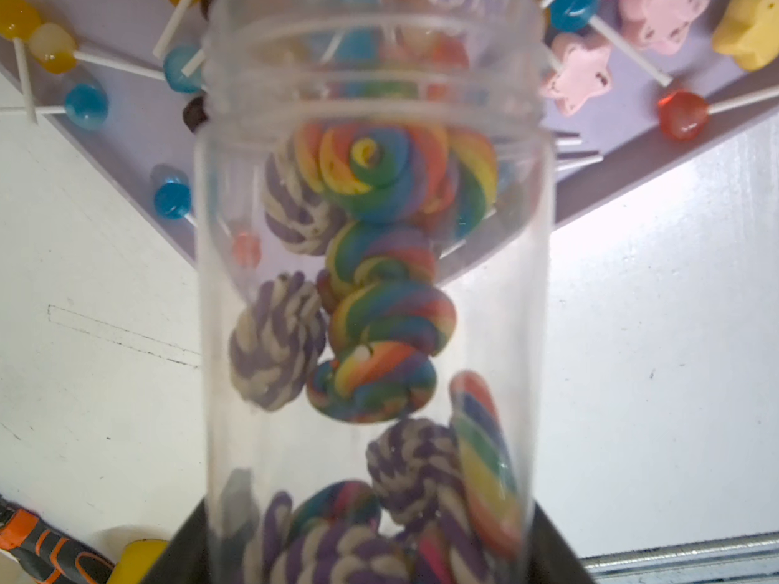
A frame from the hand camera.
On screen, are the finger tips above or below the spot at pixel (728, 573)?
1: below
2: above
2
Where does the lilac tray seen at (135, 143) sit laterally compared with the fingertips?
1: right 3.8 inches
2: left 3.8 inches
2
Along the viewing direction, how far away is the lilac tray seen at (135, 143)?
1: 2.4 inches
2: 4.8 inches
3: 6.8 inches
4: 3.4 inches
3
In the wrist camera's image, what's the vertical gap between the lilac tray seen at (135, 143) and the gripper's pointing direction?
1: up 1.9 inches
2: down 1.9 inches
1
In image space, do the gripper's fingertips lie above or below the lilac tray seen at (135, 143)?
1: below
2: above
1
